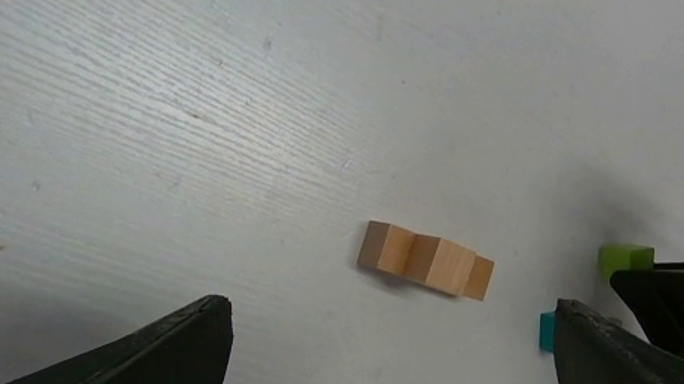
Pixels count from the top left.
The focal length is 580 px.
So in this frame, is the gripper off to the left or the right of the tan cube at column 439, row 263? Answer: left
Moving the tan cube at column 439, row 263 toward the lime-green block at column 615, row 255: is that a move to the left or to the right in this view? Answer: right
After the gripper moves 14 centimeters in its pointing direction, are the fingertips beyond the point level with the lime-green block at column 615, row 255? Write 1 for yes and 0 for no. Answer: 0
